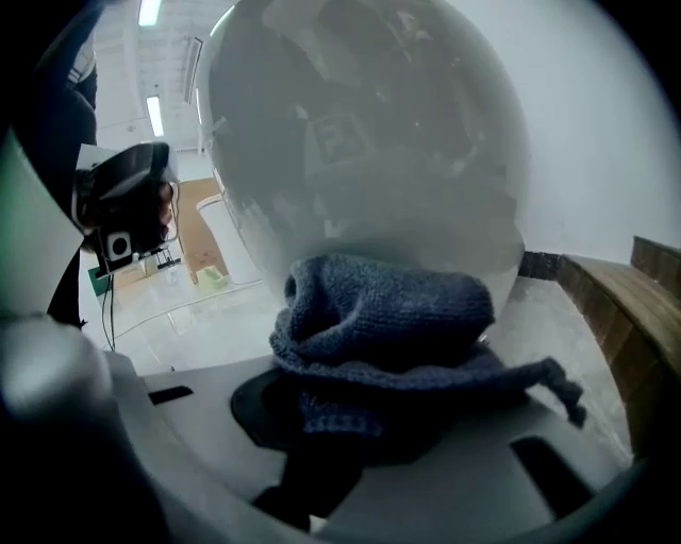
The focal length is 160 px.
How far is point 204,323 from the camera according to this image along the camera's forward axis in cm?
39.0

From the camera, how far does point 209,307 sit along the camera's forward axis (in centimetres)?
49.0

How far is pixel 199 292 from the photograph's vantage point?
25.60 inches

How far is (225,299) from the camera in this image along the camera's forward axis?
1.802 ft

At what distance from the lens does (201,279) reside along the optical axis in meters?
0.647

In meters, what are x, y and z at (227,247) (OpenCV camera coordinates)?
(-0.542, -0.091, 0.641)

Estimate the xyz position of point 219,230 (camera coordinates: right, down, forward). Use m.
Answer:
(-0.565, -0.166, 0.609)

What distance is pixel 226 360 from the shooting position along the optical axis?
254 mm

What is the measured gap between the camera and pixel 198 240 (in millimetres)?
771

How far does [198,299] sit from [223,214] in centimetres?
40.0

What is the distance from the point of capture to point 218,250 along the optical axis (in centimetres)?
85.6

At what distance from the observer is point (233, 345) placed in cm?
29.9

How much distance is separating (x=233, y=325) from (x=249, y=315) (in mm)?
61

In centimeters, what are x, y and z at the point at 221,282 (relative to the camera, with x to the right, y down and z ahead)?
(-62.1, 7.7, 69.3)
